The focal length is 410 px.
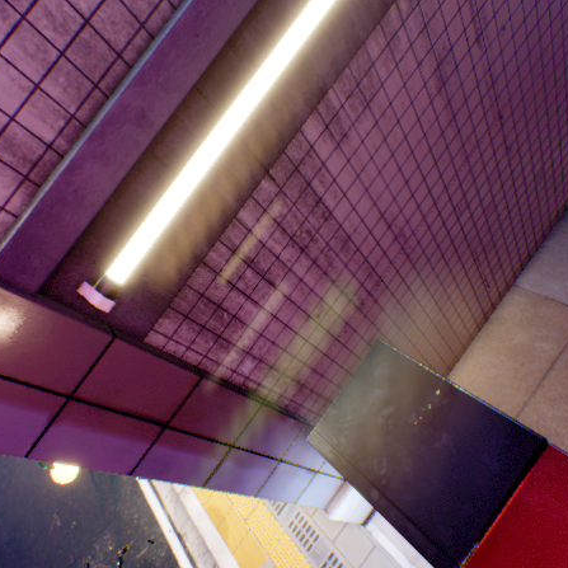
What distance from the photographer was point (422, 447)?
8.33ft

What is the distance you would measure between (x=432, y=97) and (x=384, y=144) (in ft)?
1.55

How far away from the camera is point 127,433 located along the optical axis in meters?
1.98

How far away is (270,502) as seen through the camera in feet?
16.5

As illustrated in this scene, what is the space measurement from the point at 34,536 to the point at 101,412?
25.4 ft

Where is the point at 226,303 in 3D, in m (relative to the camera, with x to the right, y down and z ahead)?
(-0.32, 0.11, 2.22)

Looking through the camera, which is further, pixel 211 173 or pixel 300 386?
pixel 300 386

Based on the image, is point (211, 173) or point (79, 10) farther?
point (211, 173)

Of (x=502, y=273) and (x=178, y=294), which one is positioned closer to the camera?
(x=178, y=294)

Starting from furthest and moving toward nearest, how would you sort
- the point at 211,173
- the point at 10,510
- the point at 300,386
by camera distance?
the point at 10,510, the point at 300,386, the point at 211,173

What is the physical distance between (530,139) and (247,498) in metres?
4.99

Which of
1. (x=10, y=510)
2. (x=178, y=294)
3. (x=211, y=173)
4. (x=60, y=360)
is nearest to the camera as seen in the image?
(x=60, y=360)

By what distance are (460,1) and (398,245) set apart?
1.50 metres

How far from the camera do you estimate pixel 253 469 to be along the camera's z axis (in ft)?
9.24

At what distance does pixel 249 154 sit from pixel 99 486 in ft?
23.7

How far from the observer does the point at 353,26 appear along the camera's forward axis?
6.64ft

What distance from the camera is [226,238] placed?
6.72ft

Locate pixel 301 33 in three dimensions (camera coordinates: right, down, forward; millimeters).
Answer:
(68, -1080, 1767)

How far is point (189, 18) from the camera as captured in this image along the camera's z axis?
1448 millimetres

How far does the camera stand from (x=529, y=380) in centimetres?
429

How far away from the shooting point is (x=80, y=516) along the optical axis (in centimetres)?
682

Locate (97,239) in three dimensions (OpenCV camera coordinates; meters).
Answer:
(-0.77, -0.18, 1.61)

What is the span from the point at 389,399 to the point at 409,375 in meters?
0.21
